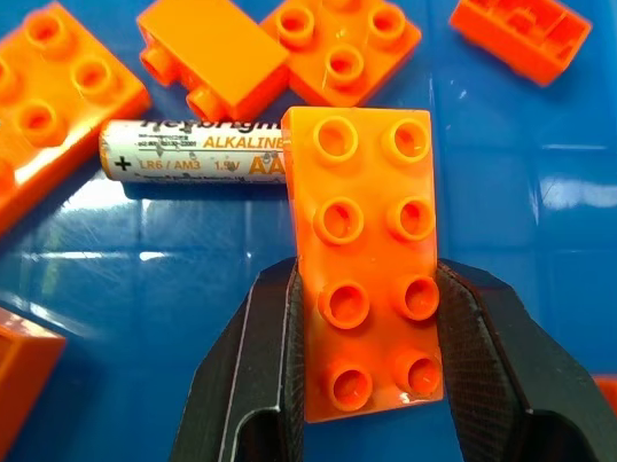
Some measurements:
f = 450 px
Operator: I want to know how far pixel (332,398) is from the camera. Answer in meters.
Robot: around 0.083 m
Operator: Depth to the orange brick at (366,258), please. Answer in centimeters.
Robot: around 9.0 cm
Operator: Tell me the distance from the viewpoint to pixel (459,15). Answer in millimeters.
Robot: around 129 mm
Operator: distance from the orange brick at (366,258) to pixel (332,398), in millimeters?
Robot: around 27 mm
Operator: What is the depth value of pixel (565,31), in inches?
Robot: around 5.0 in
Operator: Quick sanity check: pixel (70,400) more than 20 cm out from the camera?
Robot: no
